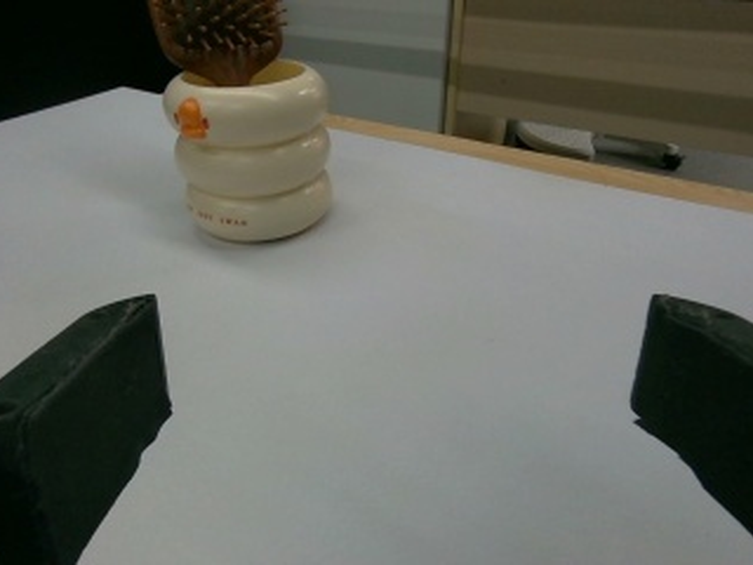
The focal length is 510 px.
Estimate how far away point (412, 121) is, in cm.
159.7
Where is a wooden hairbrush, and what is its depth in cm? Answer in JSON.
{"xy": [220, 36], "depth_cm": 30.8}
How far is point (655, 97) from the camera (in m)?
1.242
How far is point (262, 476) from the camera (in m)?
0.197
